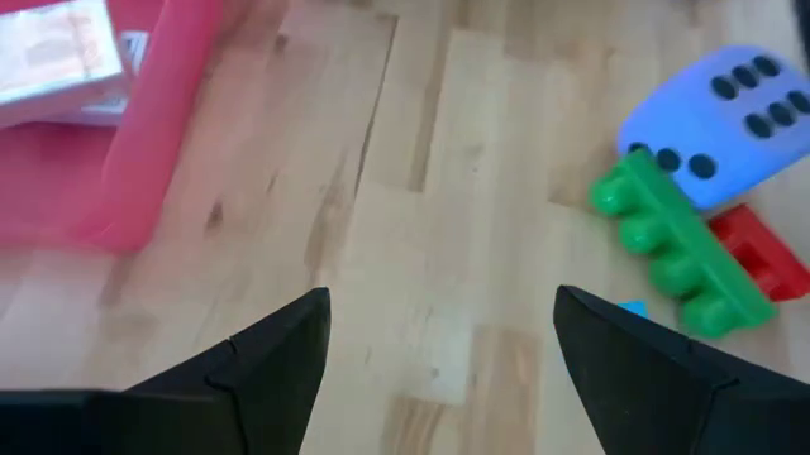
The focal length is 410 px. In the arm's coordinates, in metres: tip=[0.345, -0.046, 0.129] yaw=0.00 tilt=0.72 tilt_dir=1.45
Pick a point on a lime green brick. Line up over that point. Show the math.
Lime green brick: at (699, 276)
Going straight down, the gripper lands at: (399, 350)
Error right in the image ≈ 0.184 m
Error up in the image ≈ 0.043 m
Image right, in the arm's axes = (cos(yaw), sin(yaw)) = (cos(0.00), sin(0.00)) = (1.000, 0.000)
Image up, in the arm's axes = (-sin(yaw), cos(yaw)) = (0.000, 1.000)
Move = error right * image right + error up * image up = 0.184 * (1.000, 0.000) + 0.043 * (0.000, 1.000) = (0.184, 0.043) m
New position = tip + move = (0.345, -0.046) + (0.184, 0.043) = (0.529, -0.003) m
Distance to move = sqrt(0.184^2 + 0.043^2) = 0.189 m
Lined up before moving (within 0.02 m)? 0.189 >= 0.02, so no
